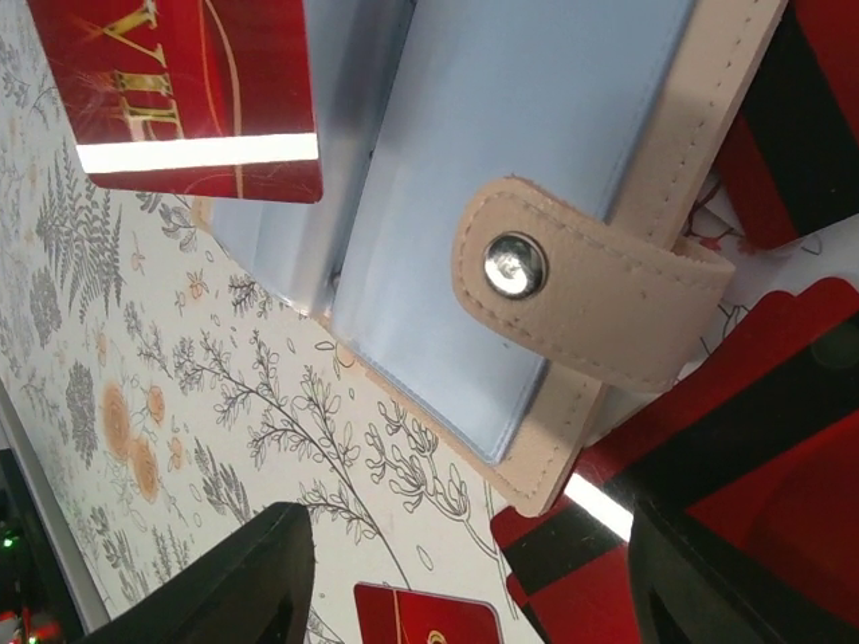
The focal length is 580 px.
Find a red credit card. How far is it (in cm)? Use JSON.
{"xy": [180, 73], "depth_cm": 10.9}
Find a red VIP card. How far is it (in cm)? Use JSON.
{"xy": [406, 617], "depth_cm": 15.2}
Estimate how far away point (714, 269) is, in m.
0.077
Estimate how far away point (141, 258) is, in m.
0.256
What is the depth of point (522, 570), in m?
0.123
